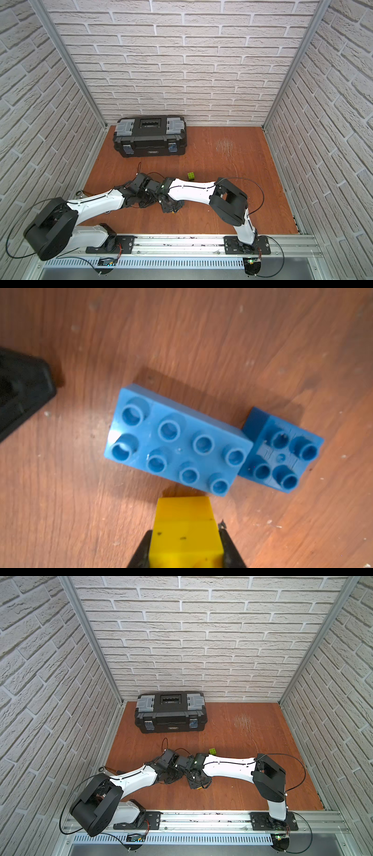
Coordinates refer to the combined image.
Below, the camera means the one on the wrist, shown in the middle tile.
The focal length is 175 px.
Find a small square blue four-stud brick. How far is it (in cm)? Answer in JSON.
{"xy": [282, 450], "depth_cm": 8.2}
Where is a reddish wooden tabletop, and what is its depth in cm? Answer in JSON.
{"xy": [325, 355], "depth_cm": 9.0}
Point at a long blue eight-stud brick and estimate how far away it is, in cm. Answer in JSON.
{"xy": [176, 441], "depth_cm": 7.7}
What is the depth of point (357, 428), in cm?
10.6
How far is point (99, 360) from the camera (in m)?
0.083
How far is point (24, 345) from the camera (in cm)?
7.9
